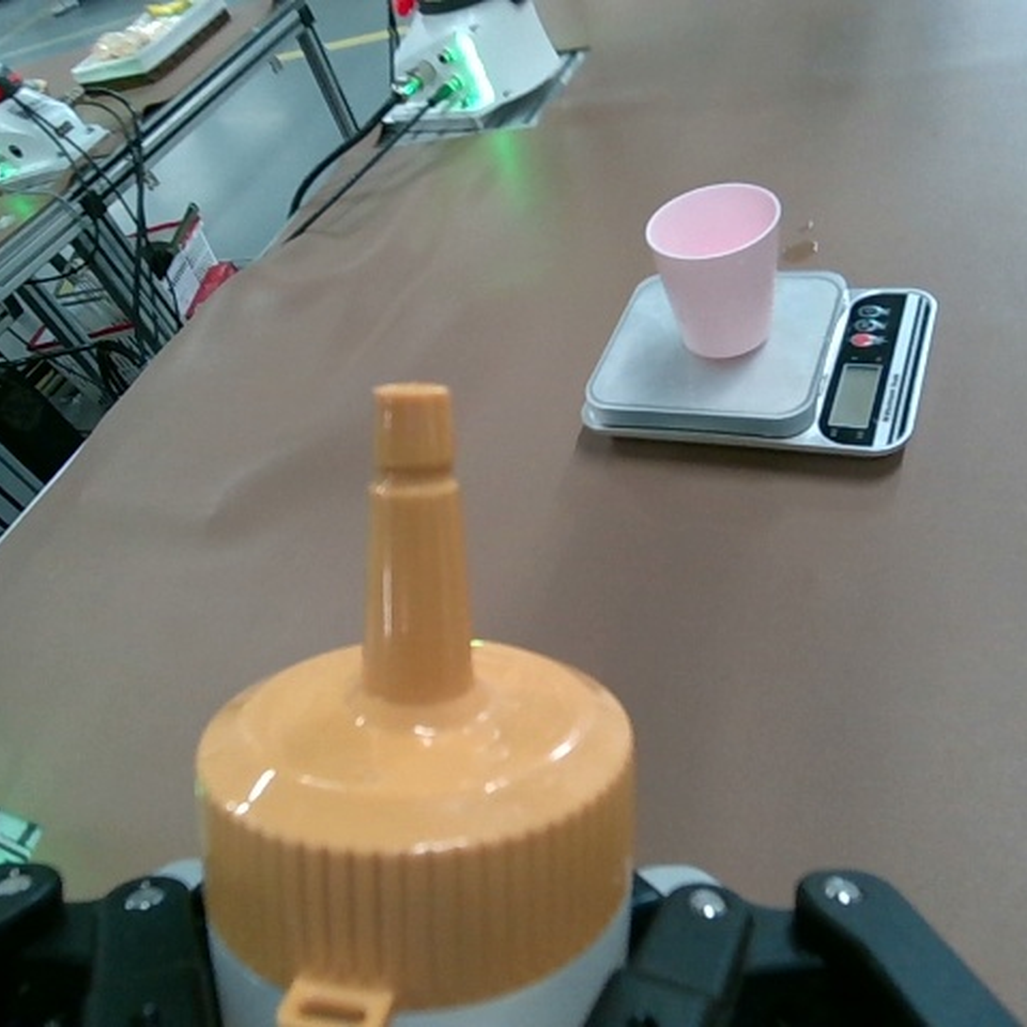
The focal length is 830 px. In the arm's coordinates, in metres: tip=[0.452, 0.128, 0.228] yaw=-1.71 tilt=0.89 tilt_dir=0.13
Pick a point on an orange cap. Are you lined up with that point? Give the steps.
Orange cap: pixel (416, 771)
Going straight down, the gripper lands: below the picture
Offset right in the picture ≈ 0.027 m
Offset up in the picture ≈ -0.028 m, after correcting for the viewing angle (in raw pixels, the point is above the landing spot)
Picture right, in the arm's axes = (cos(yaw), sin(yaw)) = (cos(-1.71), sin(-1.71)) = (-0.139, -0.990)
Picture up, in the arm's axes = (-sin(yaw), cos(yaw)) = (0.990, -0.139)
Move = offset right * picture right + offset up * picture up = 0.027 * (-0.139, -0.990) + (-0.028) * (0.990, -0.139) = (-0.031, -0.023) m
Target = tip + move = (0.452, 0.128) + (-0.031, -0.023) = (0.421, 0.105) m
Length of the move = sqrt((-0.031)^2 + (-0.023)^2) = 0.039 m
Lined up (within 0.02 m)? 0.039 >= 0.02, so no
